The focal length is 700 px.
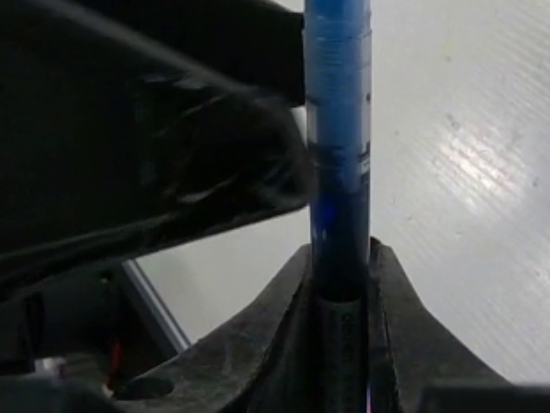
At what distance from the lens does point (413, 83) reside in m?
0.357

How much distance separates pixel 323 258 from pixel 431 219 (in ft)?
0.805

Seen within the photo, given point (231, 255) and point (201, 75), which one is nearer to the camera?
point (201, 75)

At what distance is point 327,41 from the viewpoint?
9.6cm

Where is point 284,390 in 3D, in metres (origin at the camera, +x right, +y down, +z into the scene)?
(0.001, 0.023, 0.087)

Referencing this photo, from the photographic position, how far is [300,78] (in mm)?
116

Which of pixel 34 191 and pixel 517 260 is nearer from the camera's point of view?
pixel 34 191

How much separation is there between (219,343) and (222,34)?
0.049 metres

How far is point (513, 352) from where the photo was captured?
317 millimetres

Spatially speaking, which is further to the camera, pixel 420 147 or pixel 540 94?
pixel 420 147

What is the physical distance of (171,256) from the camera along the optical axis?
51.1 cm

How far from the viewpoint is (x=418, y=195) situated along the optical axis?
1.164 ft

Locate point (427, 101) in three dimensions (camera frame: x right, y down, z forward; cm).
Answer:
(7.9, -5.4, 35.0)

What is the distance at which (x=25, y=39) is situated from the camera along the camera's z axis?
0.075 m

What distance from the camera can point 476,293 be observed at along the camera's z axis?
33.1cm

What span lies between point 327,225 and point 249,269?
343 mm

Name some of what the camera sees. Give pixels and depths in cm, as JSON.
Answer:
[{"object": "blue pen", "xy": [339, 108], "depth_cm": 10.0}]
